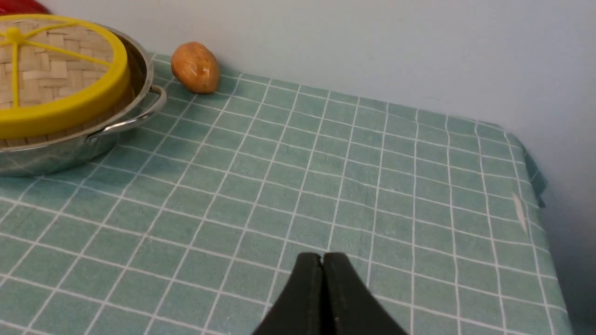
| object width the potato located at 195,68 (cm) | 8.1 |
